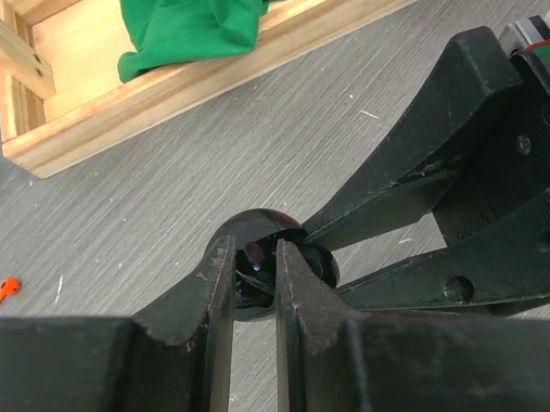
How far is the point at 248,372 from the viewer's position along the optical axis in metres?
0.308

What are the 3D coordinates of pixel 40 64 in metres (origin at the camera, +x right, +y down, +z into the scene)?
(-0.252, -0.152, 0.441)

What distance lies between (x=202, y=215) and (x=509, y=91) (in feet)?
0.929

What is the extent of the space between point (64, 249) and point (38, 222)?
45mm

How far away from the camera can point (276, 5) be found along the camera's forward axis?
42.2 centimetres

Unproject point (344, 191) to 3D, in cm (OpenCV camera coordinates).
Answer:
(2.5, -0.5, 15.8)

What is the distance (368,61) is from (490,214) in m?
0.269

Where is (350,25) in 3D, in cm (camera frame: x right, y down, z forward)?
(7.0, -16.6, 39.0)

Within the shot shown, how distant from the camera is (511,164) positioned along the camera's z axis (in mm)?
128

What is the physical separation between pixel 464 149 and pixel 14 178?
0.437 metres

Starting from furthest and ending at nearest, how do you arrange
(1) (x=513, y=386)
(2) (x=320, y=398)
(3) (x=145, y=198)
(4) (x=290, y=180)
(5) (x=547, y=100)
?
(3) (x=145, y=198) → (4) (x=290, y=180) → (5) (x=547, y=100) → (2) (x=320, y=398) → (1) (x=513, y=386)

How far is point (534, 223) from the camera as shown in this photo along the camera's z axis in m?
0.103

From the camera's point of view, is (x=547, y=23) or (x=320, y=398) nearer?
(x=320, y=398)

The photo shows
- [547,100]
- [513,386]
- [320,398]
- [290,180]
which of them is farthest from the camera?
[290,180]

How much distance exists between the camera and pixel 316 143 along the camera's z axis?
36.4 cm

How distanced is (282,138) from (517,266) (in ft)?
0.915

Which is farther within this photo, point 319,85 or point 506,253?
point 319,85

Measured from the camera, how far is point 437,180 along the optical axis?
151 mm

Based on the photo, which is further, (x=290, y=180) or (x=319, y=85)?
(x=319, y=85)

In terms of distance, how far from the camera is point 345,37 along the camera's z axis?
0.397 meters

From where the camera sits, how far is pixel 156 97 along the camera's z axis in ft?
1.233

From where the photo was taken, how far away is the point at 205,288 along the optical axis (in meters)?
0.096

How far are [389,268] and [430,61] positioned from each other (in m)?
0.284
